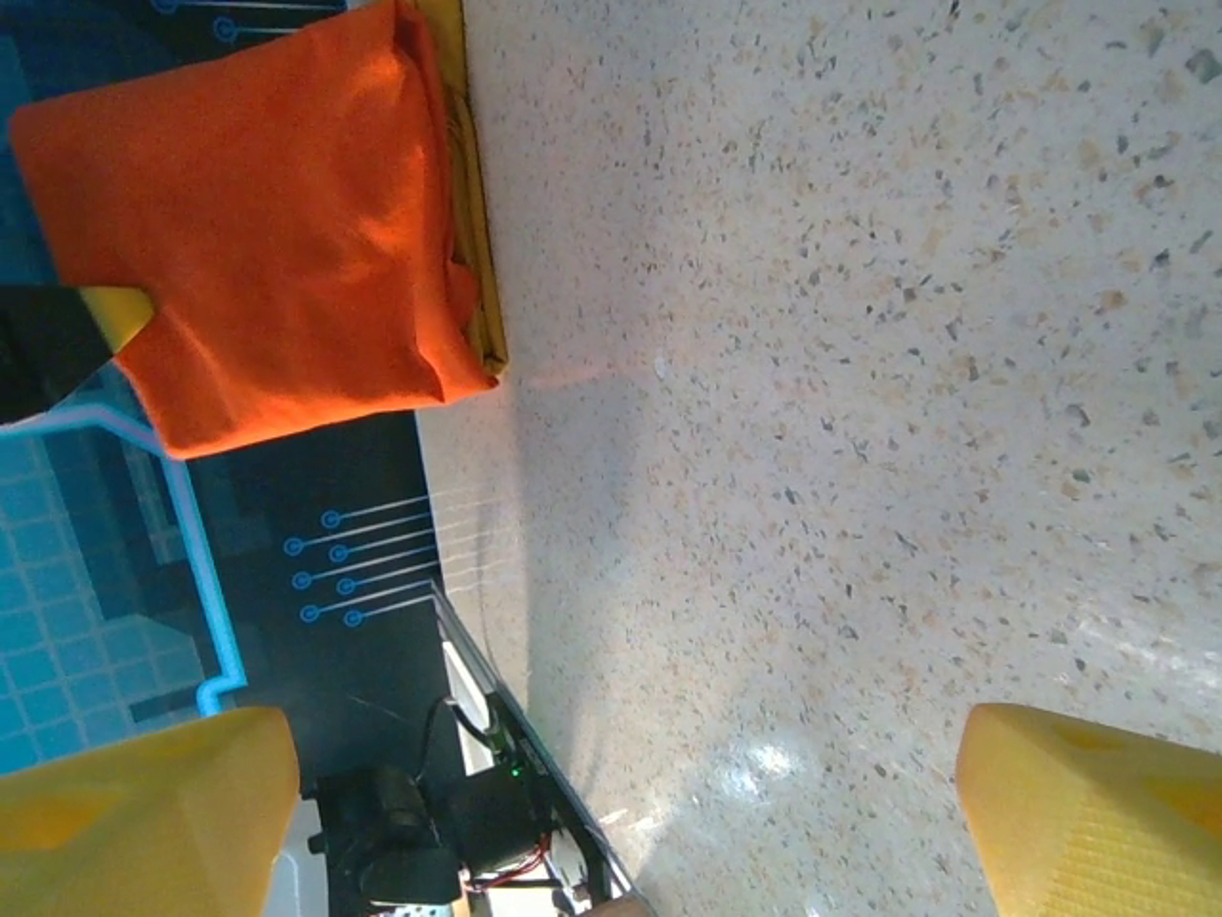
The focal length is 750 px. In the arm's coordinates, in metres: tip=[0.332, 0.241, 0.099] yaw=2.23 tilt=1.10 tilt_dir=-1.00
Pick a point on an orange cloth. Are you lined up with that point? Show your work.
Orange cloth: pixel (264, 186)
Going straight down, the gripper lands at: (1083, 571)
Offset right in the image ≈ -0.371 m
Offset up in the image ≈ 0.061 m
Image right, in the arm's axes = (cos(yaw), sin(yaw)) = (cos(2.23), sin(2.23)) = (-0.612, 0.790)
Image up, in the arm's axes = (-sin(yaw), cos(yaw)) = (-0.790, -0.612)
Move = offset right × image right + offset up × image up = -0.371 × (-0.612, 0.790) + 0.061 × (-0.790, -0.612) = (0.179, -0.330) m
Target = tip + move = (0.332, 0.241) + (0.179, -0.330) = (0.511, -0.089) m
Distance to move = √(0.179² + (-0.330)²) = 0.375 m
Lined up (within 0.02 m)? 0.375 ≥ 0.02, so no
